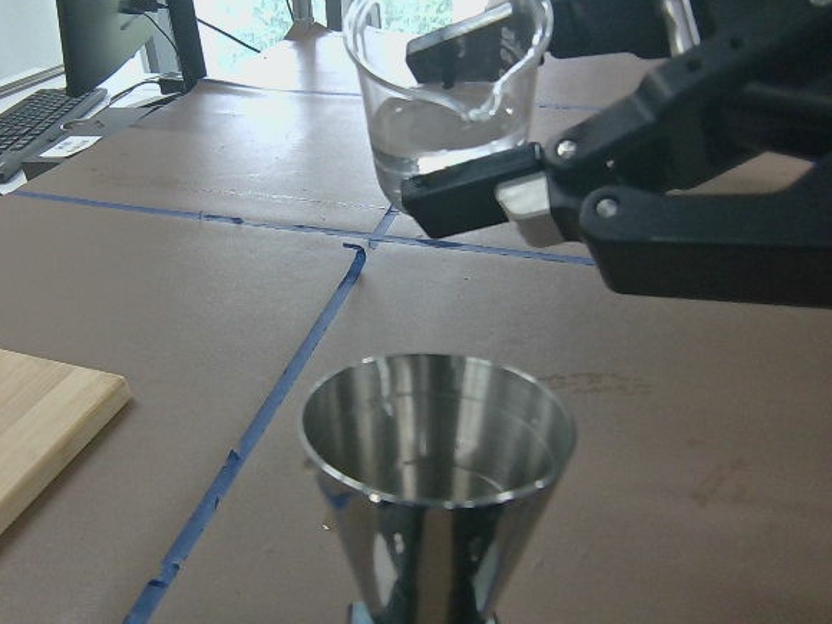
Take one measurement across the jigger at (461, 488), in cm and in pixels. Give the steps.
Real span ~ 5.5 cm
Endpoints: (319, 488), (554, 488)
Span in the image = 554 - 319 = 235 px
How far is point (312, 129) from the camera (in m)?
0.830
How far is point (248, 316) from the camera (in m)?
0.489
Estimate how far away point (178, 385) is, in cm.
42.5
